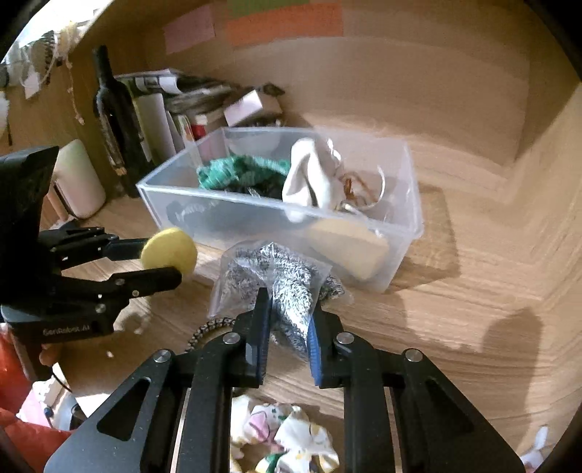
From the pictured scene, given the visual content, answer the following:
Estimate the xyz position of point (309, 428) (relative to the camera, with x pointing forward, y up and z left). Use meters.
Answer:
(0.078, -0.088, -0.010)

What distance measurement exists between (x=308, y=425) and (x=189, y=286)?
14.2 centimetres

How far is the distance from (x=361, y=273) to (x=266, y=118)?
27.0 cm

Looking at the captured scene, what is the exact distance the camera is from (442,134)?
239 millimetres

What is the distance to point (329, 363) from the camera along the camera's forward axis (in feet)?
0.220

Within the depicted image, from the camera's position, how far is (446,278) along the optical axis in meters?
0.155

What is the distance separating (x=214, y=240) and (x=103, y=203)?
0.301 meters

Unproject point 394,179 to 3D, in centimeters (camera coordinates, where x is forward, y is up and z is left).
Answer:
(22.2, 7.0, -11.9)

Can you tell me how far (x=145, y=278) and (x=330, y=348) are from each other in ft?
0.395

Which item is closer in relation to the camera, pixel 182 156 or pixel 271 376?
pixel 271 376

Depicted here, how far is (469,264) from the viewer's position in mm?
160

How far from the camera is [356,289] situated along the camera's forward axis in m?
0.161

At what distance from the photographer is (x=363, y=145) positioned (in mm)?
213

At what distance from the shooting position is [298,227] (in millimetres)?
139

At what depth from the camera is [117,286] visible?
10.4 centimetres

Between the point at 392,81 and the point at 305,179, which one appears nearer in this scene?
the point at 305,179

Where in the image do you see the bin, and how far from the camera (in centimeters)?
(397, 262), 12.9 centimeters
